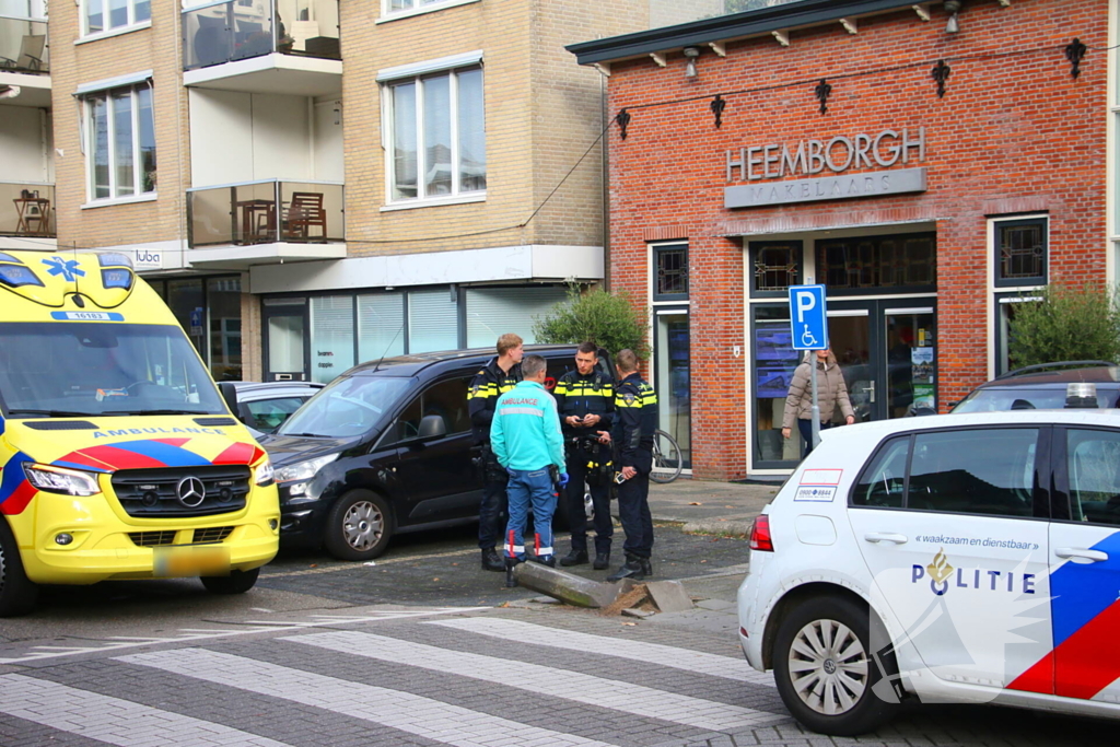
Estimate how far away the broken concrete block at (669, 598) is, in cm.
924.2
